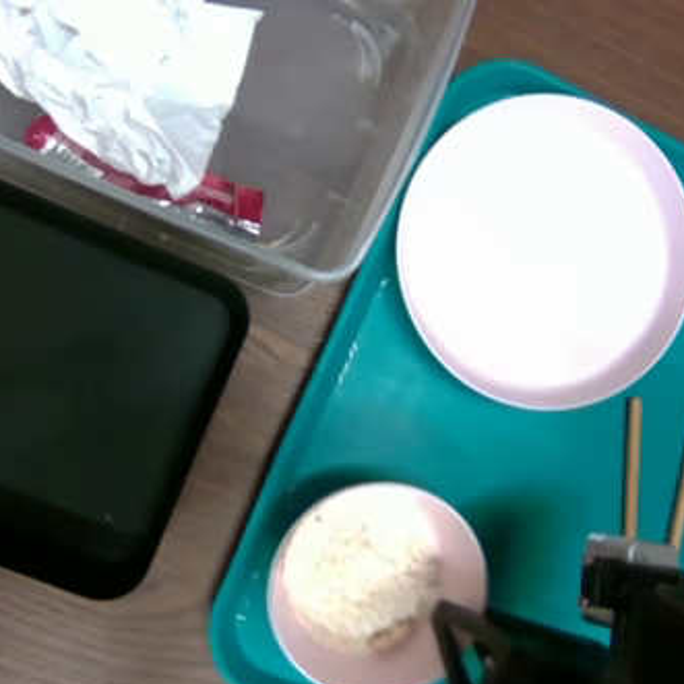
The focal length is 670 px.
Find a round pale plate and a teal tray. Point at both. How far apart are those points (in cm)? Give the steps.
Round pale plate: pixel (548, 238), depth ≈ 41.4 cm
Teal tray: pixel (391, 422), depth ≈ 40.8 cm
Difference in the image plane ≈ 15.0 cm
Depth difference = 41.4 - 40.8 = 0.6 cm
Distance = √(difference in the image plane² + depth difference²) = √(15.0² + 0.6²) = 15.0 cm
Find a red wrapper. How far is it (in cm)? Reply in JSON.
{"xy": [222, 203], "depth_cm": 35.2}
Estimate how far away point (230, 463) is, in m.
0.401
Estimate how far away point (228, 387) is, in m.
0.399
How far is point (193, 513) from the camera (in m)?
0.399
